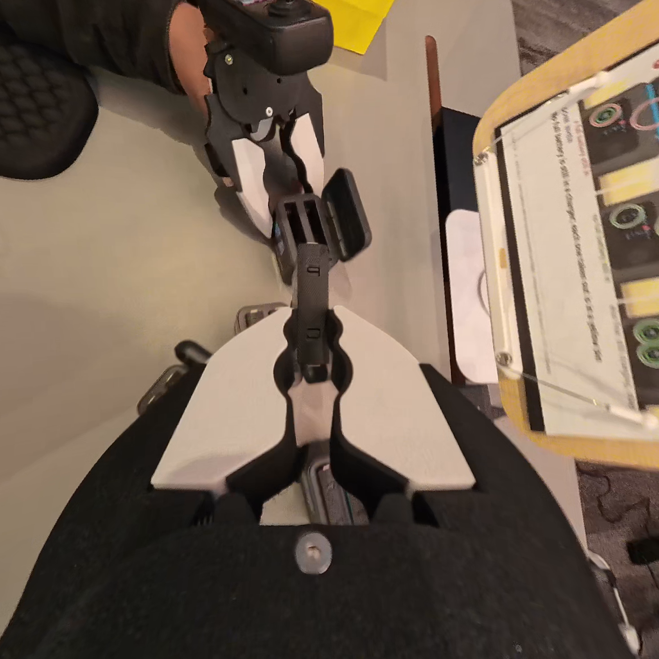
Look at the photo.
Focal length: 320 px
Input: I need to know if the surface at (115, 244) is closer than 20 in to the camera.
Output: Yes.
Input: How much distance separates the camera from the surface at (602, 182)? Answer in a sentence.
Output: The depth is 10.0 in.
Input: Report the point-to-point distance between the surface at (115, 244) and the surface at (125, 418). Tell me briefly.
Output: ~6.3 in
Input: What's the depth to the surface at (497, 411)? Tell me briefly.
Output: 14.7 in.
